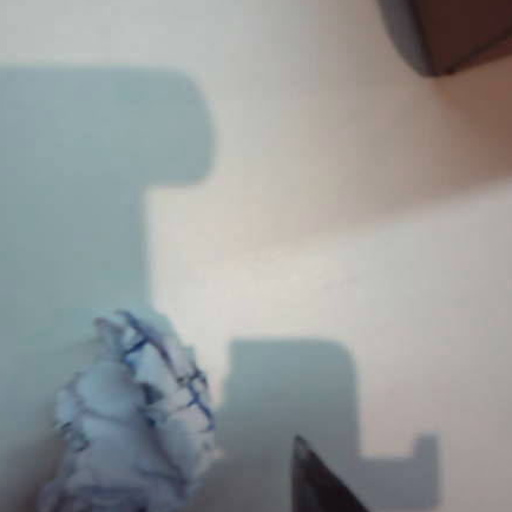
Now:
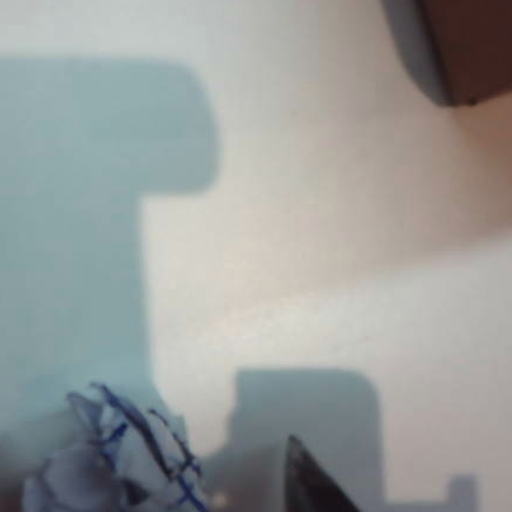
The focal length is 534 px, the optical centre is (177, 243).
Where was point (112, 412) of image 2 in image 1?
[133, 332]
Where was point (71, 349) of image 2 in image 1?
[97, 287]
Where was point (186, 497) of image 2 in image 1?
[194, 401]
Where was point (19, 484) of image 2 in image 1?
[53, 398]
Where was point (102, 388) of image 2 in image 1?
[125, 314]
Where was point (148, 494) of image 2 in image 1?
[162, 395]
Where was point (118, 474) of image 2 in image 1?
[138, 378]
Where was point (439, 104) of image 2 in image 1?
[422, 75]
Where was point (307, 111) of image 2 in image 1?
[305, 81]
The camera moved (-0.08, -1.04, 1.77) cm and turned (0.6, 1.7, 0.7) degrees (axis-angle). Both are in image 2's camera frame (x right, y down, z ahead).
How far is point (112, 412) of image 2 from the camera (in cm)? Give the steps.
Match in image 1: (133, 332)
Lens distortion: small
With the camera's turn undone = (133, 332) rotated by (-0.6, -1.7, -0.7) degrees = (118, 339)
Parallax in y = 339 − 412 = -73 px
Pixels from centre = 339 − 243 = 96 px
Depth = (focal length × move down − pixels from centre × move ahead) ÷ parallax = (534 × (-1.04) − 96 × 1.77) ÷ (-73) = (-555.36 − 169.92) ÷ (-73) = -725.28 ÷ (-73) = 9.9 cm
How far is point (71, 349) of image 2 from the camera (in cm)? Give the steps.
Match in image 1: (97, 287)
Lens distortion: small
With the camera's turn undone = (97, 287) rotated by (-0.6, -1.7, -0.7) degrees = (81, 294)
Parallax in y = 294 − 349 = -55 px
Pixels from centre = 294 − 243 = 51 px
Depth = (focal length × move down − pixels from centre × move ahead) ÷ parallax = (534 × (-1.04) − 51 × 1.77) ÷ (-55) = (-555.36 − 90.27) ÷ (-55) = -645.63 ÷ (-55) = 11.7 cm
